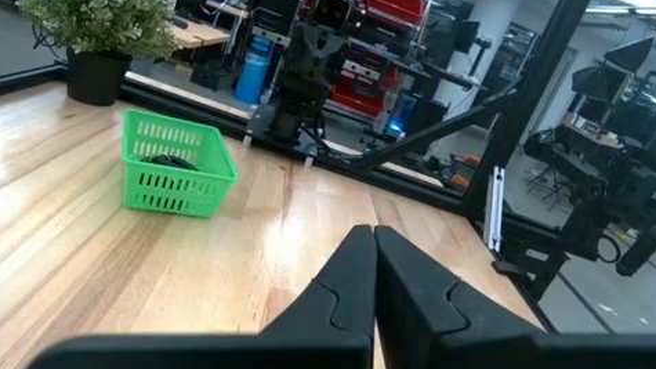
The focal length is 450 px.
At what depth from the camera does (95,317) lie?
311 millimetres

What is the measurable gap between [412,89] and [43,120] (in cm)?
400.8

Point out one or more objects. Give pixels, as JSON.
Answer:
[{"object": "green bin", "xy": [176, 163]}]

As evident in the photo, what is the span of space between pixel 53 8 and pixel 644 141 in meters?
0.98

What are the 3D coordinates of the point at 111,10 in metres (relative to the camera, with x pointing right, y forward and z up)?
(-0.284, 0.579, 0.228)

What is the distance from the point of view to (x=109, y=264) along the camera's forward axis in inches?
14.34

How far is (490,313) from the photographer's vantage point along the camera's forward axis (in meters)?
0.06

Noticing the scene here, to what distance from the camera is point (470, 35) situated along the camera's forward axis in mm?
4237

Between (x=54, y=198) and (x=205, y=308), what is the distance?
18.9 cm

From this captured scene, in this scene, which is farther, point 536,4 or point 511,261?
point 536,4

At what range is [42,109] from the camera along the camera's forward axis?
58.2 centimetres

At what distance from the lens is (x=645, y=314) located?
310.8cm

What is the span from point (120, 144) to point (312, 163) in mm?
315

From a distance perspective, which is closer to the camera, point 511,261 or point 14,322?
point 14,322

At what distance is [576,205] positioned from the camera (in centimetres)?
85.8

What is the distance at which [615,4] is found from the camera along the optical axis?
14.574 feet

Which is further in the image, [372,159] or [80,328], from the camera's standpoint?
[372,159]

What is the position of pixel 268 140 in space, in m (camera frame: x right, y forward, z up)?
(-0.099, 0.748, 0.074)
